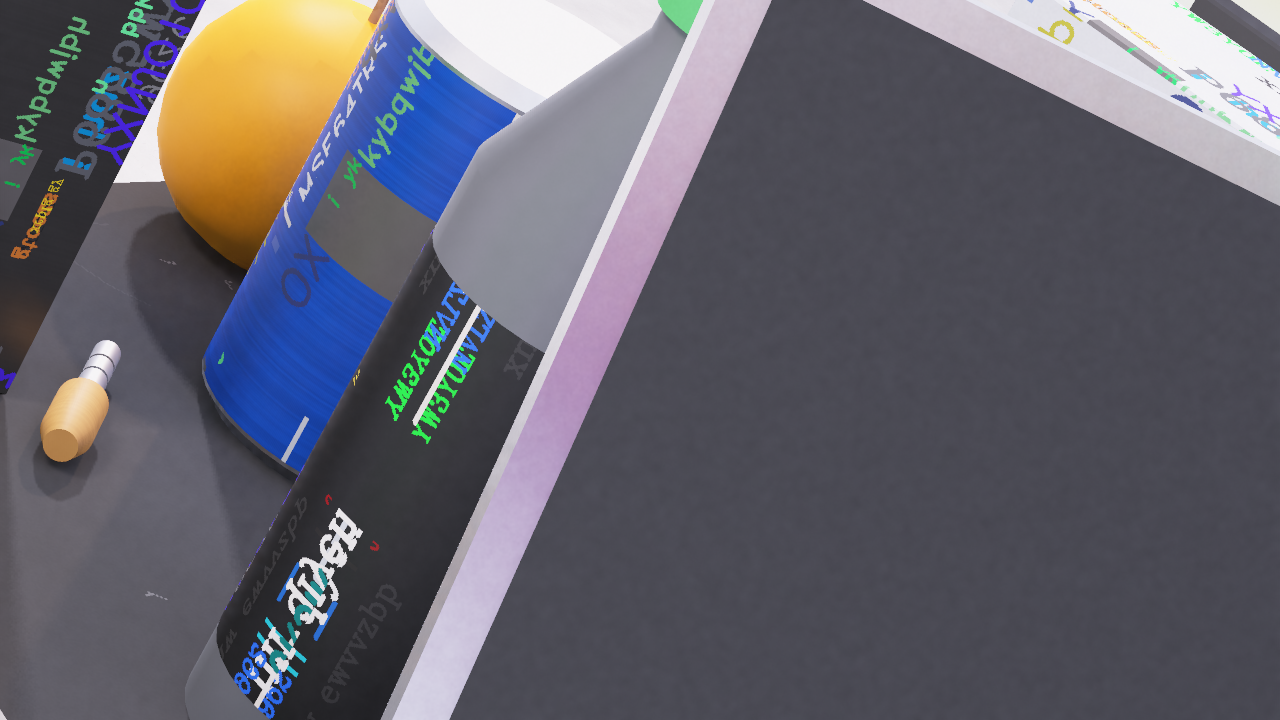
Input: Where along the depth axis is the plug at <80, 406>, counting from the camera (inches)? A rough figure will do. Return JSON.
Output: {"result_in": 31}
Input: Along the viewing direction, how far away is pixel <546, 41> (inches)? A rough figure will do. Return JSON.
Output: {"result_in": 33}
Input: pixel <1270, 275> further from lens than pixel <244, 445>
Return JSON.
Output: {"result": false}
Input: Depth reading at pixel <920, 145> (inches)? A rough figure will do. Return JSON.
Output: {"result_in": 25}
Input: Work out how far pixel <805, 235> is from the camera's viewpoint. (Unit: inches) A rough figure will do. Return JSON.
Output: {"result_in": 25}
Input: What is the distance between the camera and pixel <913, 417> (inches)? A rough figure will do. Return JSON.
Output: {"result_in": 25}
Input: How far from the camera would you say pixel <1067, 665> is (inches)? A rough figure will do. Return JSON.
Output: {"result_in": 25}
